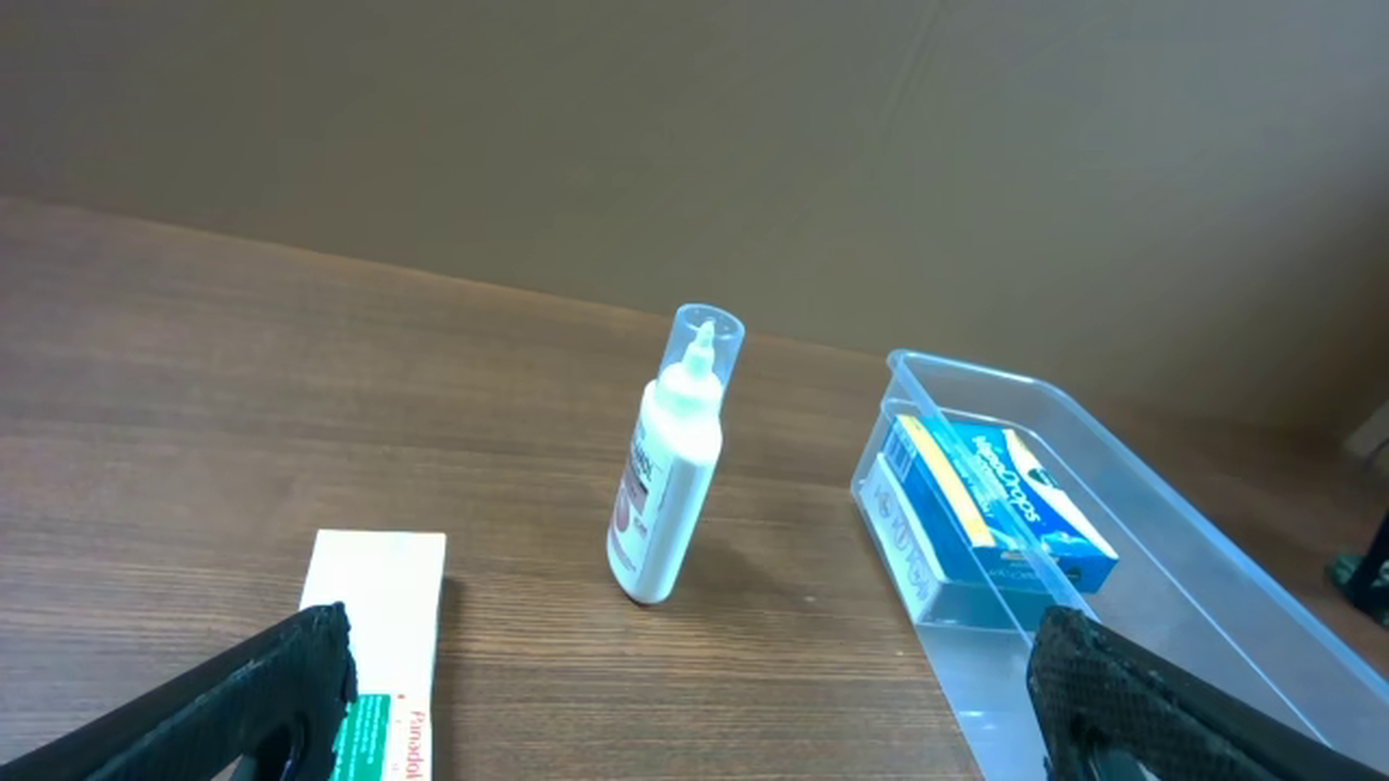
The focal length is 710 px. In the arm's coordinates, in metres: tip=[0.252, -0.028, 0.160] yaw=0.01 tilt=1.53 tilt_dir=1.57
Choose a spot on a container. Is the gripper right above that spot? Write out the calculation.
Container: at (1188, 597)
Spot straight below the gripper: below the image
Offset right in the image: about 0.286 m
Offset up in the image: about 0.188 m
Image right, in the arm's axes = (cos(yaw), sin(yaw)) = (cos(0.01), sin(0.01)) = (1.000, 0.010)
Image up, in the arm's axes = (-sin(yaw), cos(yaw)) = (-0.010, 1.000)
Move = offset right * image right + offset up * image up = 0.286 * (1.000, 0.010) + 0.188 * (-0.010, 1.000) = (0.284, 0.191) m
Goal = tip + move = (0.252, -0.028) + (0.284, 0.191) = (0.536, 0.163) m
Length of the move = sqrt(0.284^2 + 0.191^2) = 0.342 m
Lined up (within 0.02 m)? 0.342 >= 0.02, so no
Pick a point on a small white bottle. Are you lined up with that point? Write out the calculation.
Small white bottle: at (678, 437)
Spot straight below the gripper: below the image
Offset right in the image: about 0.015 m
Offset up in the image: about 0.176 m
Image right, in the arm's axes = (cos(yaw), sin(yaw)) = (cos(0.01), sin(0.01)) = (1.000, 0.010)
Image up, in the arm's axes = (-sin(yaw), cos(yaw)) = (-0.010, 1.000)
Move = offset right * image right + offset up * image up = 0.015 * (1.000, 0.010) + 0.176 * (-0.010, 1.000) = (0.013, 0.176) m
Goal = tip + move = (0.252, -0.028) + (0.013, 0.176) = (0.265, 0.148) m
Length of the move = sqrt(0.013^2 + 0.176^2) = 0.176 m
Lined up (within 0.02 m)? 0.176 >= 0.02, so no
